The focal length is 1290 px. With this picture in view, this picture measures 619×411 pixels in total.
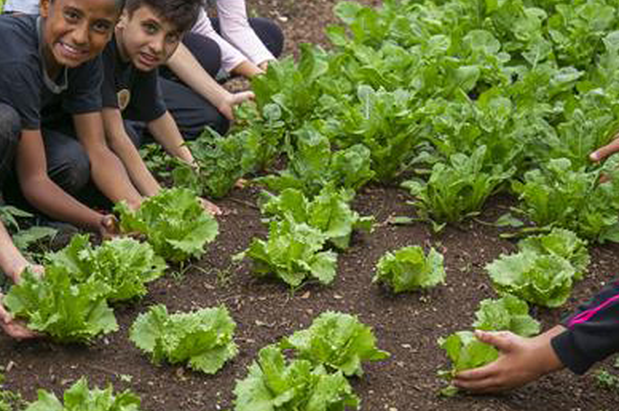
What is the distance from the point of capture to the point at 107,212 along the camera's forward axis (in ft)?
17.7

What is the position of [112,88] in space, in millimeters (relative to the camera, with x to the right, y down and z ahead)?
(-795, -473, 5159)

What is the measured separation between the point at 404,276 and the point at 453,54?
2054 millimetres

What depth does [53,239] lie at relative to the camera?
16.3 ft

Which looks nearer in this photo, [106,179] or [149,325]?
[149,325]

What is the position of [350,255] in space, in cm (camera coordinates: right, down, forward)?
(16, 19, 498)

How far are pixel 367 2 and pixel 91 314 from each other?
16.3 ft

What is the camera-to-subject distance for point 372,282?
15.7 ft

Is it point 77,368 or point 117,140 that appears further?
point 117,140

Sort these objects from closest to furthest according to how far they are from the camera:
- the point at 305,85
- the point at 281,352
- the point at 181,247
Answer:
the point at 281,352, the point at 181,247, the point at 305,85

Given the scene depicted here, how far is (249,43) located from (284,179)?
4.97ft

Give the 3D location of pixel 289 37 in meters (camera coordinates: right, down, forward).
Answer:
(-0.12, -1.05, 7.99)

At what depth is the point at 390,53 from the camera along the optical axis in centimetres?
622

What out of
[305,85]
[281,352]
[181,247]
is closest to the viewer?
[281,352]

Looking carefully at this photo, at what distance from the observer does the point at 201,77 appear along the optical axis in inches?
238

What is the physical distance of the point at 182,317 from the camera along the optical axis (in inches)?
164

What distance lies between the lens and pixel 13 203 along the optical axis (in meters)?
5.15

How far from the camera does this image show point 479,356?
159 inches

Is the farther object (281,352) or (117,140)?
(117,140)

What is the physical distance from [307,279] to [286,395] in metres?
1.07

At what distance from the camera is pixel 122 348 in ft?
14.0

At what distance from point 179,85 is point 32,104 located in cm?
148

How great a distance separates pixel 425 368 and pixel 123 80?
1.91 metres
